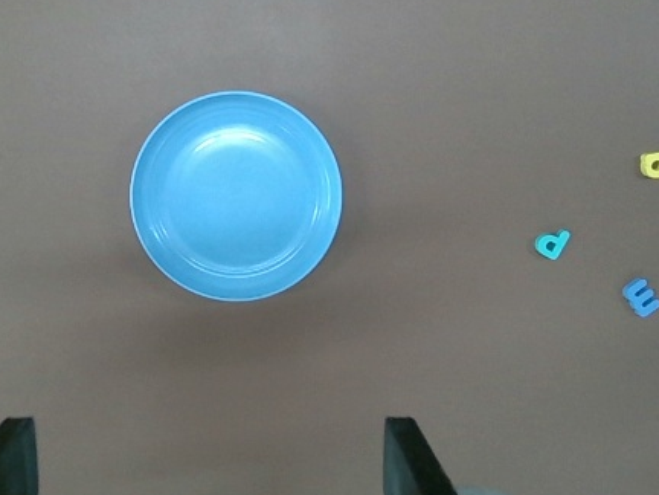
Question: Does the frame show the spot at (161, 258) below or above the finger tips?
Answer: Above.

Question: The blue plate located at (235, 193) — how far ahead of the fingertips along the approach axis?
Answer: 40.8 cm.

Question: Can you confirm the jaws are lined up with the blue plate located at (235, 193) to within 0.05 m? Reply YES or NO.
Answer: YES.

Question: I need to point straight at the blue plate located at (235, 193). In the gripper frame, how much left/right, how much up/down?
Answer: Left: 0.3 cm, then up: 4.0 cm.

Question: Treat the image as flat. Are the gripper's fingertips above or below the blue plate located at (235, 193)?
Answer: Below.

